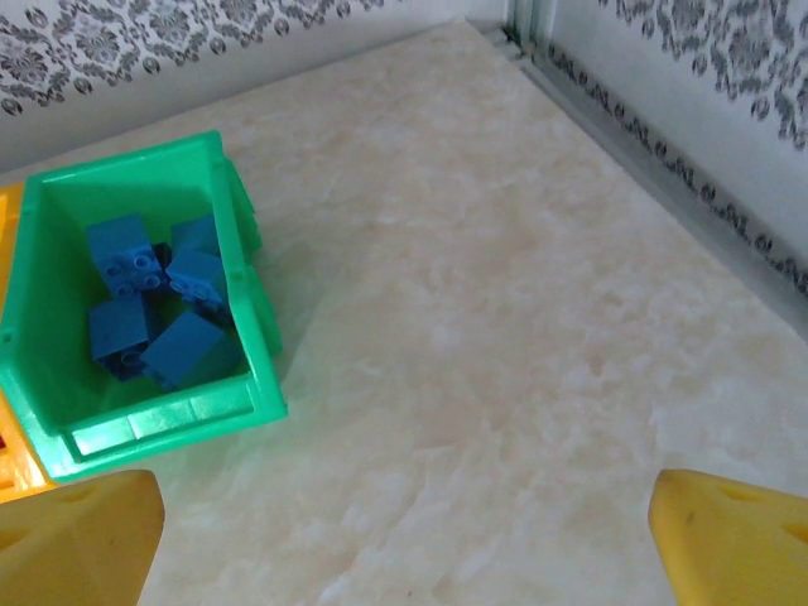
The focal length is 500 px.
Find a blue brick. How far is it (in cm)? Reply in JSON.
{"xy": [195, 352], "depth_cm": 27.7}
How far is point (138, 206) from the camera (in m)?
0.330
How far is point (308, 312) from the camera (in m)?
0.329
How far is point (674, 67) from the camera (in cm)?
38.6
